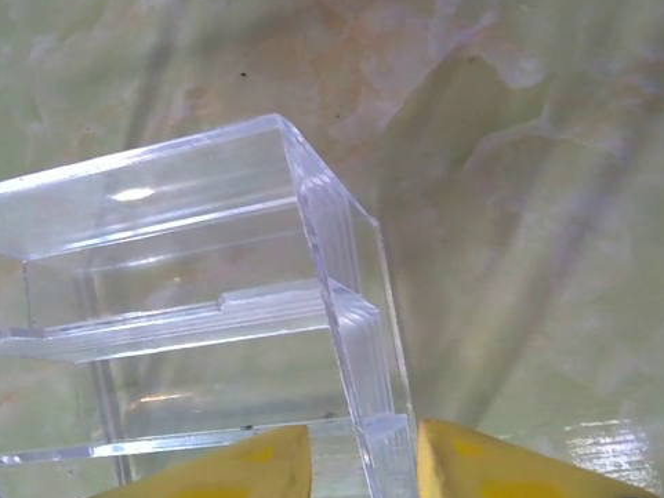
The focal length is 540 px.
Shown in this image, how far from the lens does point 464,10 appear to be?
0.151 meters

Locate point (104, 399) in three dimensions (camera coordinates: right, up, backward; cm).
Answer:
(-8.0, -5.3, -19.3)

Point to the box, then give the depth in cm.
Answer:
[171,334], 18.4 cm

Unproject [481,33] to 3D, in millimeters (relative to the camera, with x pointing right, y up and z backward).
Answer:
(43, 62, -151)

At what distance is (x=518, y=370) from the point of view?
15.6 cm

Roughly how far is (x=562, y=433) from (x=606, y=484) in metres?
0.098

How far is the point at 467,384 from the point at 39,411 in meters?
0.154

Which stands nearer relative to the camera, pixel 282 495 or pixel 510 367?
pixel 282 495

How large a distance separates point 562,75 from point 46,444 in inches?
8.44

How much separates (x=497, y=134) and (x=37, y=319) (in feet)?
0.558

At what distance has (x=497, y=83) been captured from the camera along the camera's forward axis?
0.151 meters

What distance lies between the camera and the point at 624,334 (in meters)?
0.148

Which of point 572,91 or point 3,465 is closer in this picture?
point 572,91

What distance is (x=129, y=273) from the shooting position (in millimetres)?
186

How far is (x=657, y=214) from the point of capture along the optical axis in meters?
0.143

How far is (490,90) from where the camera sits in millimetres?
151

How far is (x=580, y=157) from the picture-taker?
14.7 centimetres

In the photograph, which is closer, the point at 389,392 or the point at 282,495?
the point at 282,495
